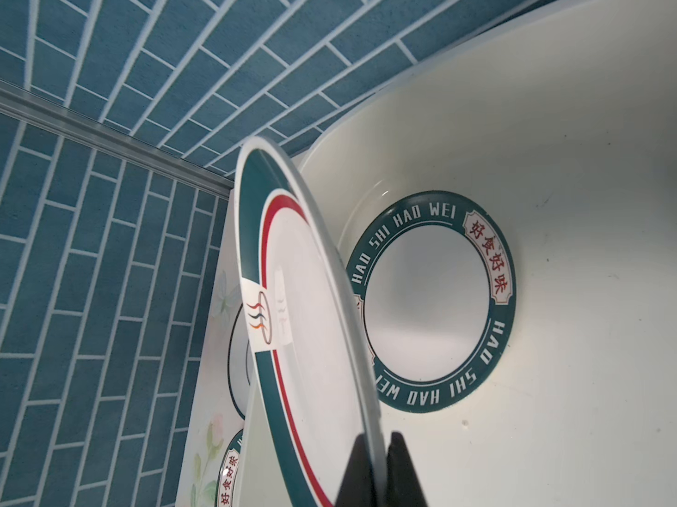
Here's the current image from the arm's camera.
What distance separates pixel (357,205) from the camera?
Its depth is about 0.332 m.
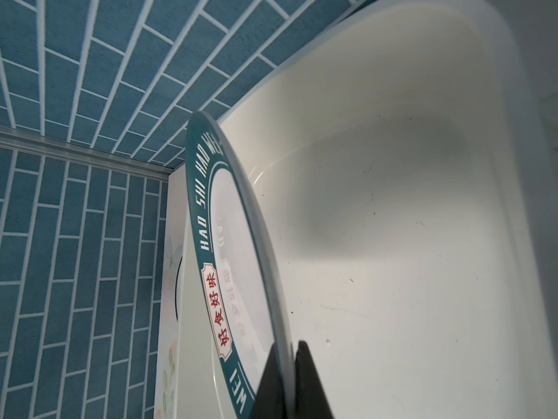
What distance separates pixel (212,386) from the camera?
Its depth is about 0.317 m.
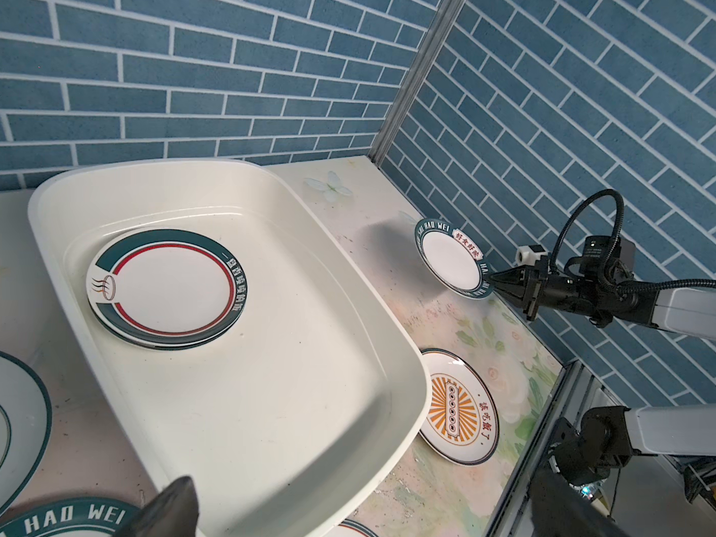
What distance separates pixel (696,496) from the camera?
Its depth is about 0.667 m.
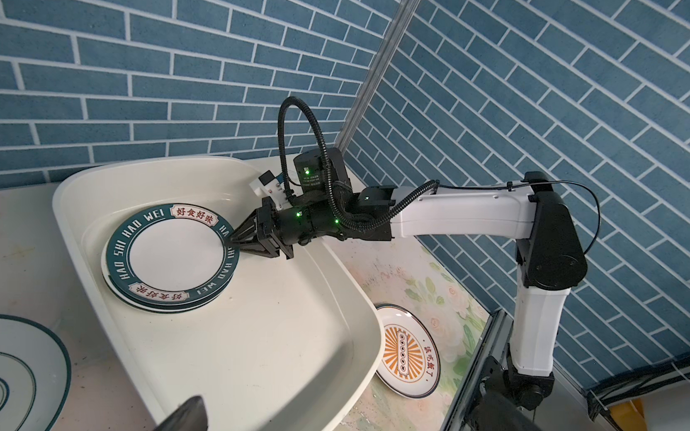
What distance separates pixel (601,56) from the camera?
Its depth is about 0.617 m.
